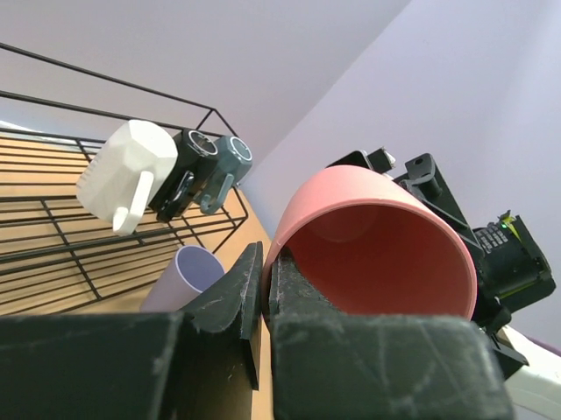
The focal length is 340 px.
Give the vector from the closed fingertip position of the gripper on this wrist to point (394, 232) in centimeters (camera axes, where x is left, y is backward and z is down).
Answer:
(-6.3, -2.8, -0.7)

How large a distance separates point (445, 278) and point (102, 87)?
27.05 inches

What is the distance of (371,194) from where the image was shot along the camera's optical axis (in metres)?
0.120

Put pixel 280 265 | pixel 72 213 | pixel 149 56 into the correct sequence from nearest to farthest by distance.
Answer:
pixel 280 265, pixel 72 213, pixel 149 56

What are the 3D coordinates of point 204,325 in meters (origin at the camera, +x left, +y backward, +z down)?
(0.015, -0.067, 0.021)

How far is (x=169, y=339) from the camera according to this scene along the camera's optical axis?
0.132ft

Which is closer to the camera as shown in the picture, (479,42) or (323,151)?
(479,42)

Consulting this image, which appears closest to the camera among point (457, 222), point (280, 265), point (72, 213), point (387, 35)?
point (280, 265)

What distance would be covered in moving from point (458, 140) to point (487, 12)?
0.947 feet

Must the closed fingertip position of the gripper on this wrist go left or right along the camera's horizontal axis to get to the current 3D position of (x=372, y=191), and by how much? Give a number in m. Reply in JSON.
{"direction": "right", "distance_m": 0.039}

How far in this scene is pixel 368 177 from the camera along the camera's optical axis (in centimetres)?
15.1

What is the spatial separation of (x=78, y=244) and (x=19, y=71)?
304mm

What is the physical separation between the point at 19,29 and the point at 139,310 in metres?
0.453

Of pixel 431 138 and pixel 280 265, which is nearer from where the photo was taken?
pixel 280 265

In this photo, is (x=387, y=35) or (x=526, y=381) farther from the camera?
(x=387, y=35)

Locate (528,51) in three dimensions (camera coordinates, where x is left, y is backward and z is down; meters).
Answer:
(-0.504, -0.697, -0.337)

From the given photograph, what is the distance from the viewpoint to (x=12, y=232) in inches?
18.13

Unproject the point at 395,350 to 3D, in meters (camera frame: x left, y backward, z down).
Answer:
(-0.011, -0.032, 0.013)

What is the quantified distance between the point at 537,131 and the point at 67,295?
2.847 ft

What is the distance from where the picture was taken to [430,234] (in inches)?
5.64

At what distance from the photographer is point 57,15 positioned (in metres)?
0.508

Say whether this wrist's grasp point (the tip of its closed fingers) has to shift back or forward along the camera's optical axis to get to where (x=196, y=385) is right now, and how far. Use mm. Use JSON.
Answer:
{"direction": "back", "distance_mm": 97}

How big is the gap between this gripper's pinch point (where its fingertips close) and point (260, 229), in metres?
0.818

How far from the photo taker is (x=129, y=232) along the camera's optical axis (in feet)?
1.248

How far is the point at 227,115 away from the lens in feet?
2.720

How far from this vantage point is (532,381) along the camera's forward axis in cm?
31.9

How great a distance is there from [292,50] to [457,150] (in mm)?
429
